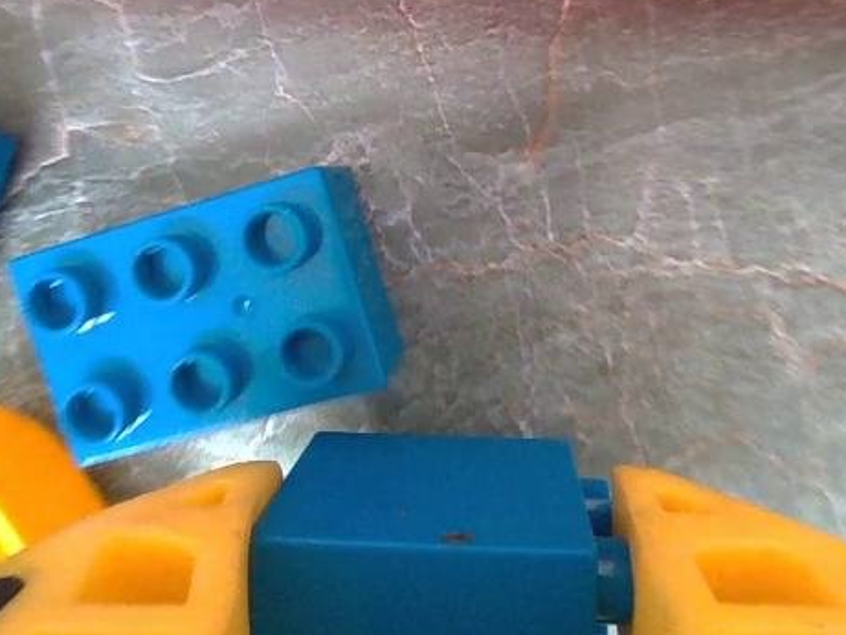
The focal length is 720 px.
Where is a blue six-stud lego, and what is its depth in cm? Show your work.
Location: (208, 323)
Opposite edges: (176, 210), (241, 422)
Size in the image = √((241 − 176)² + (422 − 210)²) = 222 px
Physical size ≈ 3.1 cm
Depth = focal length × physical size / size in the image = 720 × 3.1 / 222 = 10.1 cm
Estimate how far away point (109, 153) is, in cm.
11.8
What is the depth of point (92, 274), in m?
0.100
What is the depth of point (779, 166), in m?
0.111
